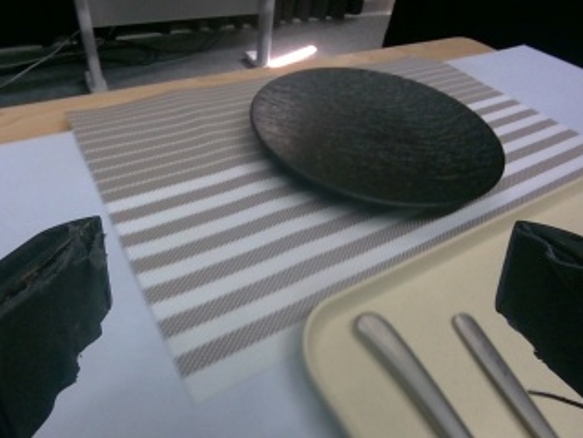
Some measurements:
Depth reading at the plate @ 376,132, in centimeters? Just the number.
35.4
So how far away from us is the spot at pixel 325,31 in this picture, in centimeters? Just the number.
236.2
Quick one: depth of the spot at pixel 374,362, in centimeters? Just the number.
20.1
